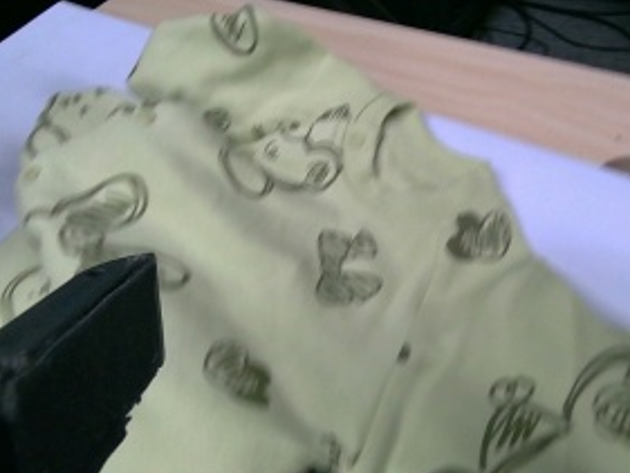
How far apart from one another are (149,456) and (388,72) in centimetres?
28.3

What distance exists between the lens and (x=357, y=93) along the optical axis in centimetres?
29.0

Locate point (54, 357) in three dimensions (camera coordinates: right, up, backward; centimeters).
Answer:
(-3.1, -1.4, -6.0)

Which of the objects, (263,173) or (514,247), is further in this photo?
(263,173)

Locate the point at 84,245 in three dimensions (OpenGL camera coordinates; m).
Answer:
(-0.100, -0.004, -0.219)

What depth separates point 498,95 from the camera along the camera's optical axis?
30.3 cm

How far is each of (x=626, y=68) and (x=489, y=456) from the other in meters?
1.356

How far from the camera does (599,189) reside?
219mm

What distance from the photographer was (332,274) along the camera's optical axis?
22.7 cm

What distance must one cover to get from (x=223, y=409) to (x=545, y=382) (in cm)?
11.5

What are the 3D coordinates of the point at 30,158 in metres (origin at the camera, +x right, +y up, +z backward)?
(-0.150, 0.042, -0.268)

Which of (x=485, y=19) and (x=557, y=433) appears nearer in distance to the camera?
(x=557, y=433)

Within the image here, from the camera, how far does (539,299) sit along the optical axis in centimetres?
19.0

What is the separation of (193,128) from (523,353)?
0.643 ft

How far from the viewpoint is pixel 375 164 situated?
26.0cm

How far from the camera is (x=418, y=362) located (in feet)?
0.621

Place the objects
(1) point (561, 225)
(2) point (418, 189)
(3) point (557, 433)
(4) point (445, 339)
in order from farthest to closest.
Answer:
(2) point (418, 189), (1) point (561, 225), (4) point (445, 339), (3) point (557, 433)

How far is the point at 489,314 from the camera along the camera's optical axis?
7.57 inches

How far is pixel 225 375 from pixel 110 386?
111mm

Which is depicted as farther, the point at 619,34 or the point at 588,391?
the point at 619,34

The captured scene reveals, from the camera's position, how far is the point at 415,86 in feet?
1.078

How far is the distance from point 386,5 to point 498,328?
4.382ft

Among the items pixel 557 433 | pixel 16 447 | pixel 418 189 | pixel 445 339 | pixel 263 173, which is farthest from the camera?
pixel 263 173
